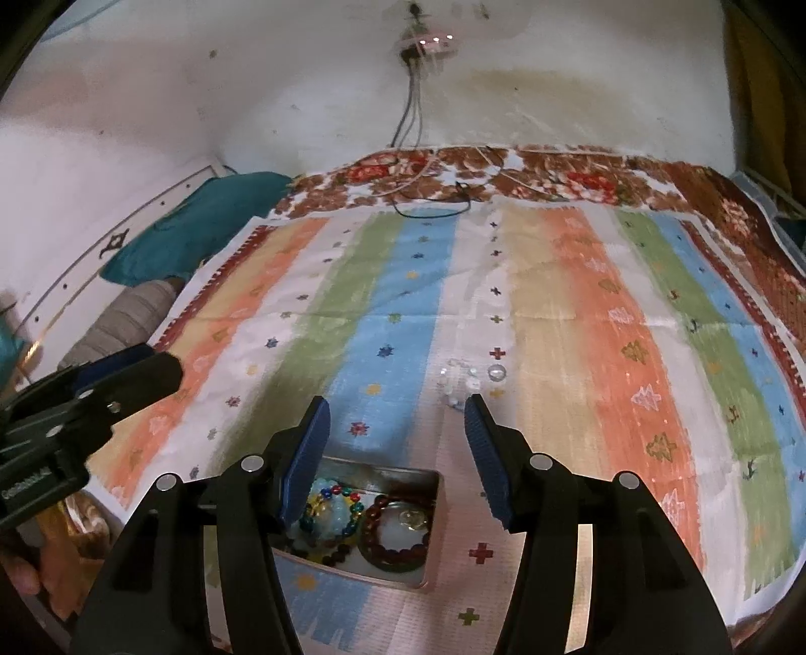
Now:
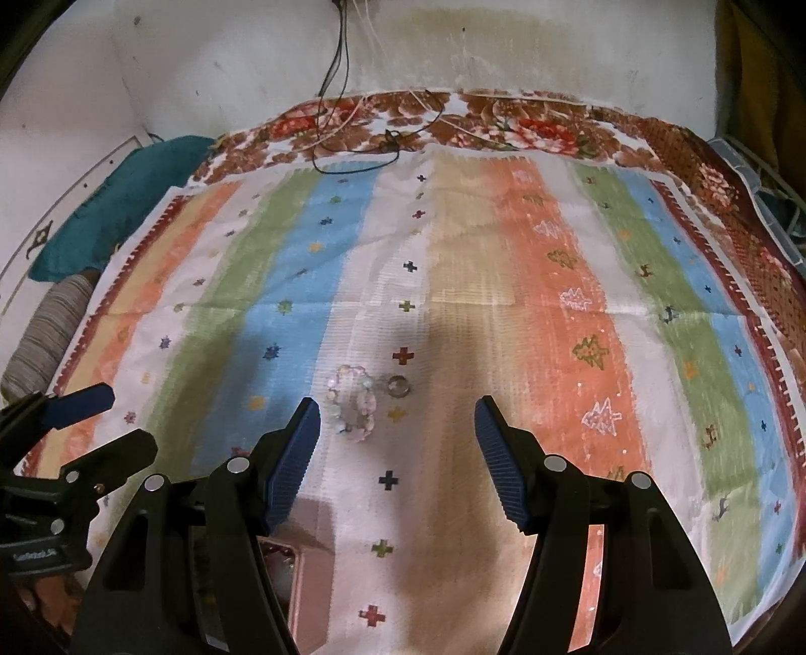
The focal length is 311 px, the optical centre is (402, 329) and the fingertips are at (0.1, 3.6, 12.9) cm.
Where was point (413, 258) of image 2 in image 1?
[497, 285]
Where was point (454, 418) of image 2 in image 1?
[539, 396]
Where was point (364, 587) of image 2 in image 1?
[475, 532]
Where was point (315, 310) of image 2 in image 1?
[422, 321]
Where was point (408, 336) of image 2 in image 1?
[499, 340]
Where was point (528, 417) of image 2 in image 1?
[592, 396]
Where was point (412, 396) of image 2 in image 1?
[507, 380]
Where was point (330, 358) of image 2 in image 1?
[439, 355]
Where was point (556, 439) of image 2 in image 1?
[614, 413]
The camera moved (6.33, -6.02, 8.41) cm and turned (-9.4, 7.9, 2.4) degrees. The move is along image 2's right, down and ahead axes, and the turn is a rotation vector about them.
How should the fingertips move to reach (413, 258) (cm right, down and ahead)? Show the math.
Match in image 1: (497, 285)
Lens distortion: too large to triangulate
Depth by eye ≈ 36.4 cm
Right of the camera ≈ 1.3 cm
Down from the camera ≈ -8.5 cm
Offset = (right, down, depth) - fingertips = (1.3, -8.5, 36.4) - (0.1, 3.6, 12.9) = (1.2, -12.1, 23.5) cm
Between the fingers? no
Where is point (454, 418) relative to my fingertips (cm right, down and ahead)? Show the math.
Match in image 1: (539, 396)
Lens distortion: small
With the camera's turn undone = (539, 396) rotated by (9.4, -7.9, -2.4) degrees = (490, 337)
Parallax in y = 337 - 418 = -81 px
Pixels from centre = 337 - 329 = 8 px
Depth = (focal length · move down - pixels from centre · move ahead) / parallax = (311 · (-6.02) - 8 · 8.41) / (-81) = (-1872.22 - 67.28) / (-81) = -1939.5 / (-81) = 23.9 cm
Right of the camera ≈ 4.2 cm
Down from the camera ≈ 7.1 cm
Offset = (right, down, depth) - fingertips = (4.2, 7.1, 23.9) - (0.1, 3.6, 12.9) = (4.1, 3.5, 11.0) cm
Between the fingers? no
